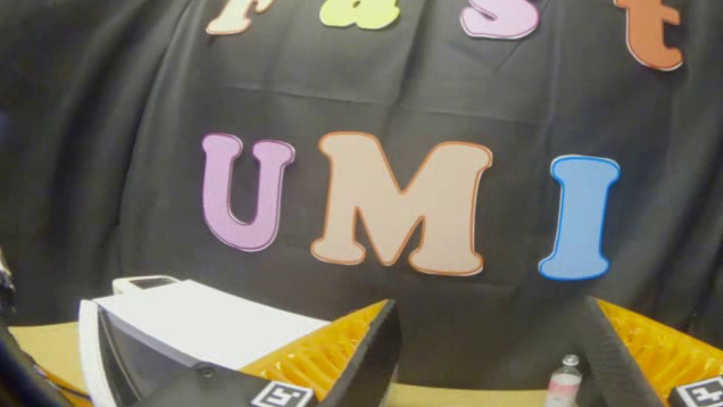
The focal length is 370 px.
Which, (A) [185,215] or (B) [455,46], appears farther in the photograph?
(A) [185,215]

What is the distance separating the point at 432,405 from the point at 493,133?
2.354 ft

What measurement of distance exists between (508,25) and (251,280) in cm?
96.0

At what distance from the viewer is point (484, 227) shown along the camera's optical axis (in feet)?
2.451

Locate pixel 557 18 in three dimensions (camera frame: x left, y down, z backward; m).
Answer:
(-0.458, -0.522, -0.694)

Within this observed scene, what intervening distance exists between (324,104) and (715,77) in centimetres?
96.2

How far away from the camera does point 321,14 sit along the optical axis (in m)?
0.883

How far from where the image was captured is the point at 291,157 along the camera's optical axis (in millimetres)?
853

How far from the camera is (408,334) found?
2.614ft

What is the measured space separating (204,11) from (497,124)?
102.1 centimetres

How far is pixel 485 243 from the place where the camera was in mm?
748

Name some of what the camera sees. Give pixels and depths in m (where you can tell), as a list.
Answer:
- little bottle (564, 390): 0.564 m
- oven (184, 331)

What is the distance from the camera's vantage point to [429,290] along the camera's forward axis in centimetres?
78.1

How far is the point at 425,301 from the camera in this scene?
78.4 centimetres

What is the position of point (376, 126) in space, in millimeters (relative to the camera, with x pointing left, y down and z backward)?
(-31, -194, -809)

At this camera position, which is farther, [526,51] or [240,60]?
[240,60]

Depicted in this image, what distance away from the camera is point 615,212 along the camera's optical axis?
25.89 inches
